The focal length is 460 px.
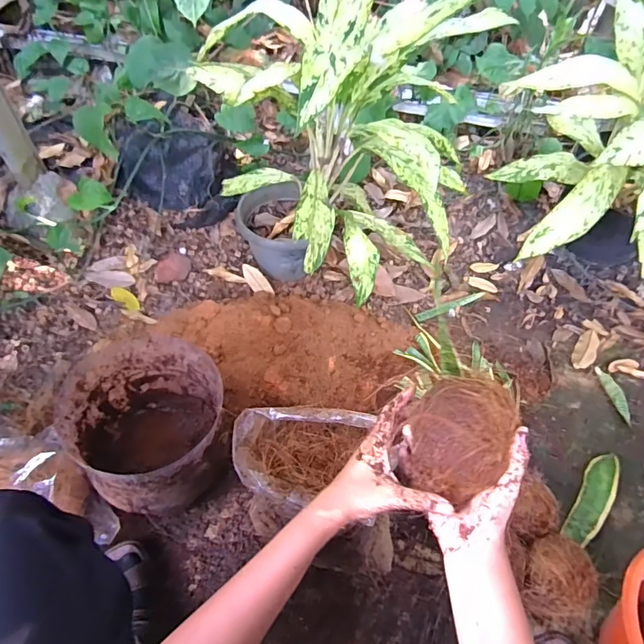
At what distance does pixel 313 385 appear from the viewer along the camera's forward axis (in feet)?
3.143

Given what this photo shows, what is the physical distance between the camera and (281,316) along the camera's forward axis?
1071mm

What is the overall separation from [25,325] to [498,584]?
107.7 cm

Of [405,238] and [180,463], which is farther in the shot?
[405,238]

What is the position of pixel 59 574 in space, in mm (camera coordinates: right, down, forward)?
(-214, 206, 371)

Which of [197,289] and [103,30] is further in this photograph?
[103,30]

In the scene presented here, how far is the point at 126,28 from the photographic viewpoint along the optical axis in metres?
1.602

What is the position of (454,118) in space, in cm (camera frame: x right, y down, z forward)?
(38.8, -59.7, 133.6)

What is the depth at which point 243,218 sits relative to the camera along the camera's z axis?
1.144 meters

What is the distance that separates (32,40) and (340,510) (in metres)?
1.948

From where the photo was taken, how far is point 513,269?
3.969 feet

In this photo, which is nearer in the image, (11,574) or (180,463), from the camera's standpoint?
(11,574)

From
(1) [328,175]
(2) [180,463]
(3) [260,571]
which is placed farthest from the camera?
(1) [328,175]

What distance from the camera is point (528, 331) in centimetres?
112.9

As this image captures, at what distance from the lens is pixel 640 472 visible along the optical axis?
882mm

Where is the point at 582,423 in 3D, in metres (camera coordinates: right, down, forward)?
(0.545, 0.213, 0.952)

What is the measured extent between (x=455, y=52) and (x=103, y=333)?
145.2 centimetres

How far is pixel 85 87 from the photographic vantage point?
5.171 feet

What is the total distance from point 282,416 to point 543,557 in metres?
0.459

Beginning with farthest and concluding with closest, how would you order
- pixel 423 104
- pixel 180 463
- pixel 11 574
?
pixel 423 104
pixel 180 463
pixel 11 574

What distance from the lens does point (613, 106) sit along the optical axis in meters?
0.819

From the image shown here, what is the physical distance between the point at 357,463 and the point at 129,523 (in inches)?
21.97

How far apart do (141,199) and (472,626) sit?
116.9 cm
